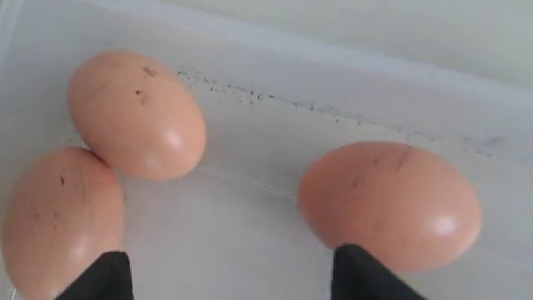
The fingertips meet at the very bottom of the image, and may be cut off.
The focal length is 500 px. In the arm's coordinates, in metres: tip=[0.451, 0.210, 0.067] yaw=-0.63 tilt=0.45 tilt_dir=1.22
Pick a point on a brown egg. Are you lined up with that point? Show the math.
Brown egg: pixel (390, 198)
Going straight down, the gripper lands at: (252, 245)
Offset right in the picture ≈ 0.045 m
Offset up in the picture ≈ 0.022 m
Picture right, in the arm's axes = (cos(yaw), sin(yaw)) = (cos(-0.63), sin(-0.63)) = (0.808, -0.589)
Picture up, in the arm's axes = (-sin(yaw), cos(yaw)) = (0.589, 0.808)
Move = offset right * picture right + offset up * picture up = 0.045 * (0.808, -0.589) + 0.022 * (0.589, 0.808) = (0.049, -0.009) m
New position = tip + move = (0.451, 0.210) + (0.049, -0.009) = (0.500, 0.201) m
Distance to move = sqrt(0.049^2 + (-0.009)^2) = 0.050 m
Lined up (within 0.02 m)? 0.050 >= 0.02, so no
